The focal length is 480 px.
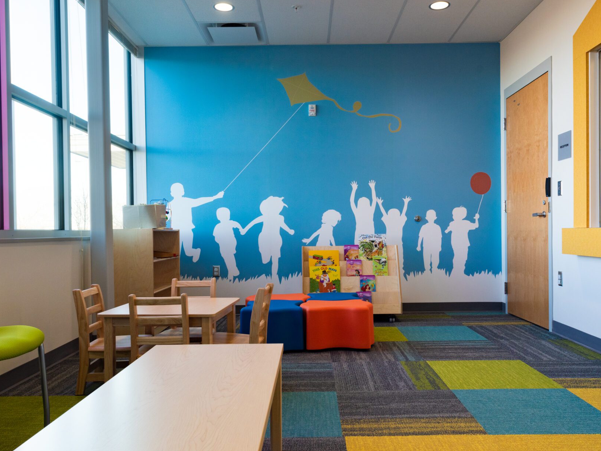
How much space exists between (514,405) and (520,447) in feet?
1.87

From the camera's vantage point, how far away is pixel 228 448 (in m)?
1.12

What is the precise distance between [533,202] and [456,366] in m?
2.32

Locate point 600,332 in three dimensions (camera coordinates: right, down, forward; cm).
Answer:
(245, 88, 388)

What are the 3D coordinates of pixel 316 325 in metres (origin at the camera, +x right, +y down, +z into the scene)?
(0.14, 0.86, 4.17)

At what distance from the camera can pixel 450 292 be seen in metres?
5.94

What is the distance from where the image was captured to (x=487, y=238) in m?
5.91

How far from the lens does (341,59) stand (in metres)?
6.01

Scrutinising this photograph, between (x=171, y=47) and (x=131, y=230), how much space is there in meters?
2.63

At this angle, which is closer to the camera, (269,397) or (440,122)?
(269,397)

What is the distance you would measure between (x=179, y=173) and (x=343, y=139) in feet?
6.82

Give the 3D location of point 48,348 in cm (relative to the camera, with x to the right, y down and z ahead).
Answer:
(-193, 94, 376)

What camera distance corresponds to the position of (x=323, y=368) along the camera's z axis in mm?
3656

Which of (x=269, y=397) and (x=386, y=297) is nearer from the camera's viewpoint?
(x=269, y=397)

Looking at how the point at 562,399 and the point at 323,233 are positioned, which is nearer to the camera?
the point at 562,399

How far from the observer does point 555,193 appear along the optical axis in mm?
4609

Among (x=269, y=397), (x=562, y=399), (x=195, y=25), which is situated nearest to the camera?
(x=269, y=397)

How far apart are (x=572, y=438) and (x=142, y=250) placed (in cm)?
381

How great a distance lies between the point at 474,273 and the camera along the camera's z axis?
592 cm

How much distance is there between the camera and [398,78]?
19.6 feet

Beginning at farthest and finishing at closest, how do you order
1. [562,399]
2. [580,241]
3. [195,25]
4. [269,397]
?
[195,25] > [580,241] > [562,399] > [269,397]

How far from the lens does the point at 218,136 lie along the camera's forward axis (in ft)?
19.8

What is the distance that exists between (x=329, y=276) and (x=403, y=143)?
191 centimetres
